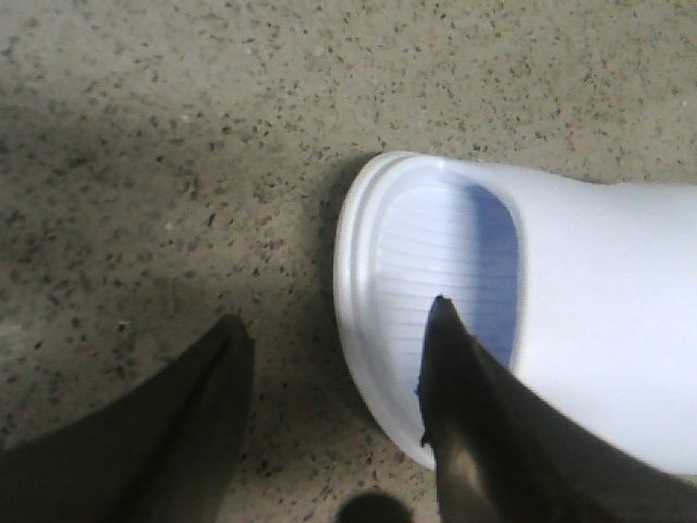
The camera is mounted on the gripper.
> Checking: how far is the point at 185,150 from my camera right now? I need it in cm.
The point at 185,150 sits about 15.6 cm away.
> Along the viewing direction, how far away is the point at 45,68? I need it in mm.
143 mm from the camera.
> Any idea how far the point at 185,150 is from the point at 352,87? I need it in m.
Roughly 0.061 m.
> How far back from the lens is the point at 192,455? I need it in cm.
Roughly 8.1 cm.
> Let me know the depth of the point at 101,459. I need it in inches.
2.6 in from the camera.
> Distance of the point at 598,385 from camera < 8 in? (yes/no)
yes
